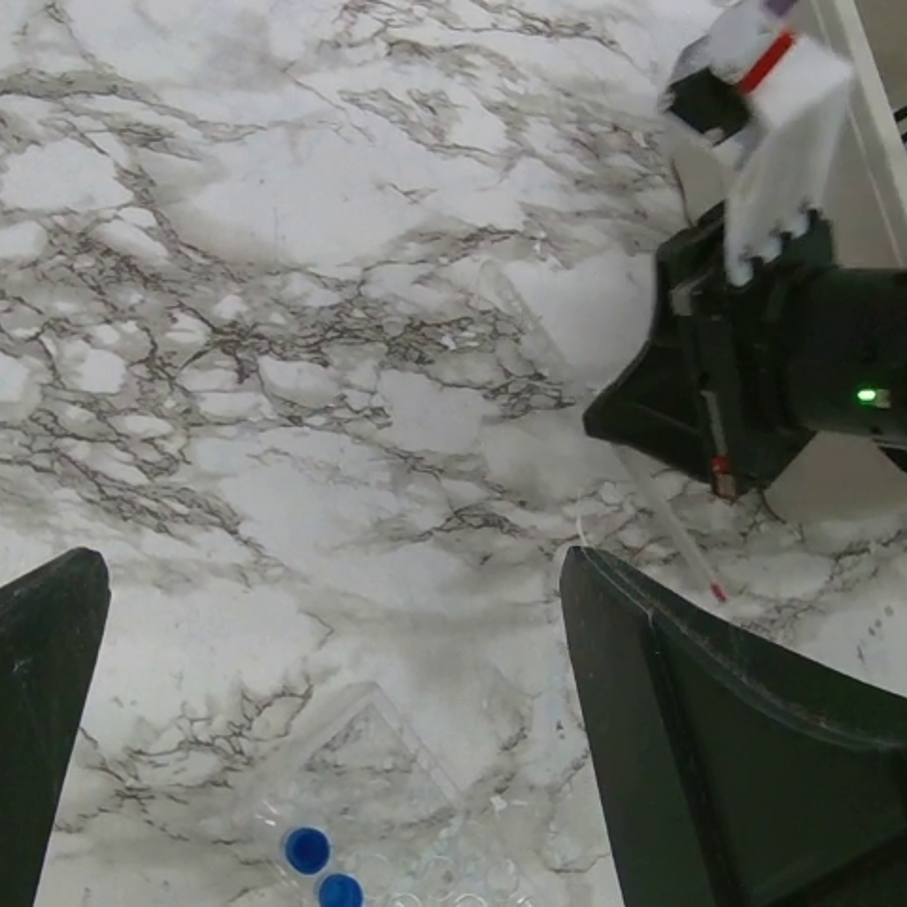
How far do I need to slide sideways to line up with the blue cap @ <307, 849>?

left by 0.015 m

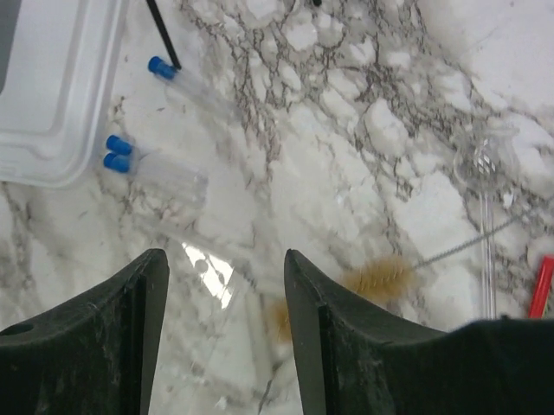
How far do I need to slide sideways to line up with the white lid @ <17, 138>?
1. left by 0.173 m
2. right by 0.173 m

1. left by 0.173 m

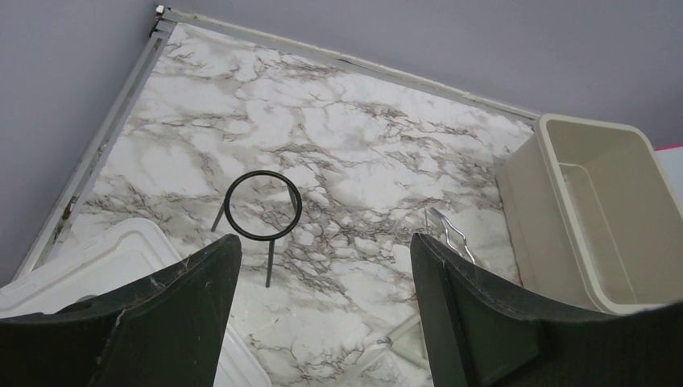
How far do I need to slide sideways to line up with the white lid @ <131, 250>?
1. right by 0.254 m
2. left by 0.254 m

2. left by 0.254 m

